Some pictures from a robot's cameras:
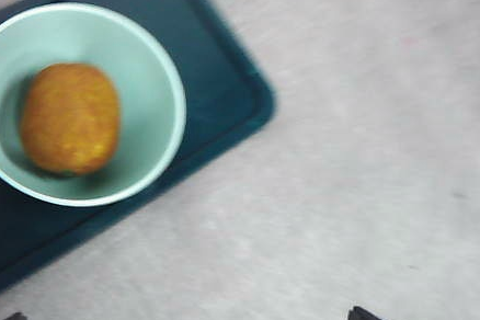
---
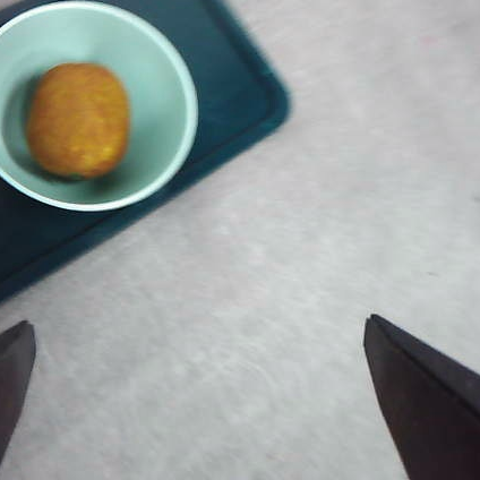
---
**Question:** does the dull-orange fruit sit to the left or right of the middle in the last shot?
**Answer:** Left

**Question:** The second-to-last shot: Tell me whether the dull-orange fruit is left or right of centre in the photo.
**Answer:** Left

